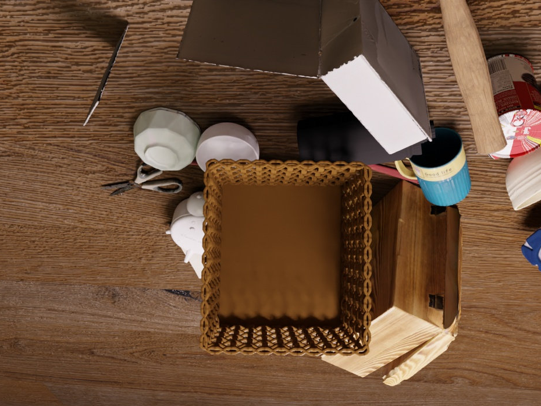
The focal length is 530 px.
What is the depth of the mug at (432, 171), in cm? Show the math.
Opposite edges: (421, 144), (465, 197)
Physical size parallel to the image plane ≈ 11.2 cm
Size in pixels = √((465 − 421)² + (197 − 144)²) = 69 px
Depth = focal length × physical size / size in pixels = 530 × 11.2 / 69 = 86.0 cm
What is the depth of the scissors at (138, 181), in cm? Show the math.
Opposite edges: (101, 185), (182, 183)
Physical size parallel to the image plane ≈ 15.2 cm
Size in pixels = √((182 − 101)² + (185 − 183)²) = 81 px
Depth = focal length × physical size / size in pixels = 530 × 15.2 / 81 = 99.5 cm
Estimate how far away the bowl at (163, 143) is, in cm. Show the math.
Opposite edges: (133, 135), (200, 135)
Physical size parallel to the image plane ≈ 11.2 cm
Size in pixels = 200 − 133 = 67 px
Depth = focal length × physical size / size in pixels = 530 × 11.2 / 67 = 88.6 cm
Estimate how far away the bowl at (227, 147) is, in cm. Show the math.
Opposite edges: (195, 157), (258, 143)
Physical size parallel to the image plane ≈ 10.7 cm
Size in pixels = √((258 − 195)² + (157 − 143)²) = 65 px
Depth = focal length × physical size / size in pixels = 530 × 10.7 / 65 = 87.2 cm
